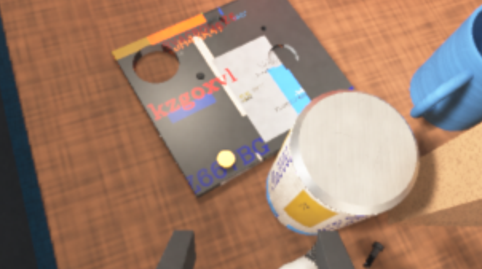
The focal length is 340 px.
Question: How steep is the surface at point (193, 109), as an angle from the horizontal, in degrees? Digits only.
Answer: 0

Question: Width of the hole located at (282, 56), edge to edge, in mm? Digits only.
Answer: 28

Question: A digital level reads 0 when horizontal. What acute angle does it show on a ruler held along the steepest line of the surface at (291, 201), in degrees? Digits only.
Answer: 90

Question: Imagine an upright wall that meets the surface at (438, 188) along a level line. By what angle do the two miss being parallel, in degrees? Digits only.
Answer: 0

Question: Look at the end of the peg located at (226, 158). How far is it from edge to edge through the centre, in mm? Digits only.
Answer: 13

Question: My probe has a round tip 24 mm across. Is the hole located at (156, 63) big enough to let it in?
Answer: yep

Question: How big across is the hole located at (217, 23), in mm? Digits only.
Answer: 17

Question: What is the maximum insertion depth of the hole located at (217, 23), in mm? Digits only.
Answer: 5

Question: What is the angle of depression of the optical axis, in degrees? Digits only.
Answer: 67

